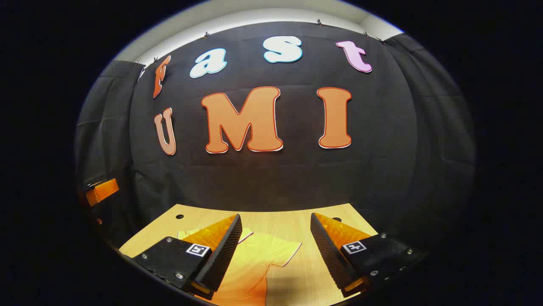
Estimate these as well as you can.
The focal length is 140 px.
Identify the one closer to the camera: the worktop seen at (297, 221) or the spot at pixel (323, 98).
the spot at pixel (323, 98)
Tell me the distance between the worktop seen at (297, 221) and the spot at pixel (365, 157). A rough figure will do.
approximately 462 millimetres
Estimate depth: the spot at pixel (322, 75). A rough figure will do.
approximately 445 millimetres
